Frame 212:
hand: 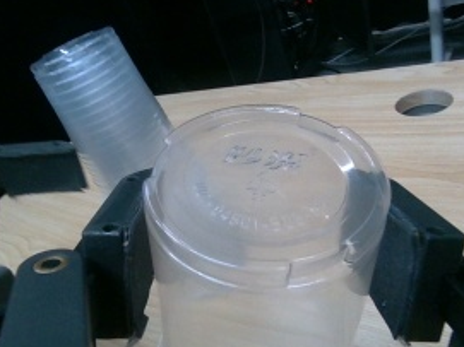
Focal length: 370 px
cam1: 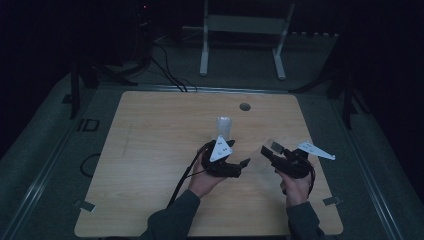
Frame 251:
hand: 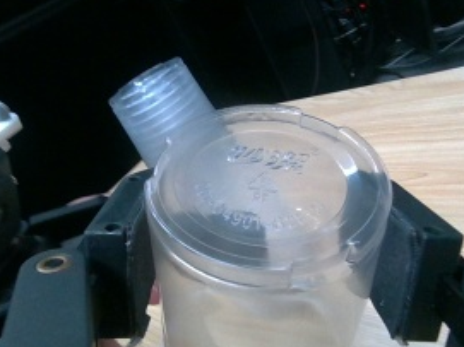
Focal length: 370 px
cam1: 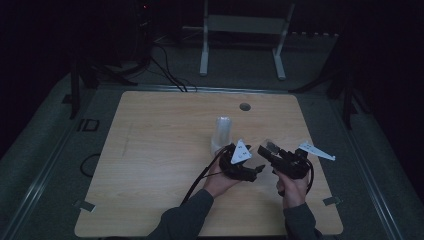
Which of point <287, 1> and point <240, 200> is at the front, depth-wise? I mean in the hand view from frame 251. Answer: Point <240, 200>
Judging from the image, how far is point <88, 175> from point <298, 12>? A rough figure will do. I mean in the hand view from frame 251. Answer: Approximately 100 cm
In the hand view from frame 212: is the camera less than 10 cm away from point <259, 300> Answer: Yes
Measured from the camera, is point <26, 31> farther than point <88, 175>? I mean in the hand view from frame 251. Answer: No
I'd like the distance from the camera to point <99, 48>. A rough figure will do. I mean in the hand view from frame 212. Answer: Approximately 19 cm
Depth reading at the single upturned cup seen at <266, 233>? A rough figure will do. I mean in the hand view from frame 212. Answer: Approximately 7 cm
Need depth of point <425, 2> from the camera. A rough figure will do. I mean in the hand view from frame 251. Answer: Approximately 147 cm
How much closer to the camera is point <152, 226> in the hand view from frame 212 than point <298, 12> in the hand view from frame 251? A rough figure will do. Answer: 139 cm
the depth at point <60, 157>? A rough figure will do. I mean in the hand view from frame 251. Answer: Approximately 113 cm
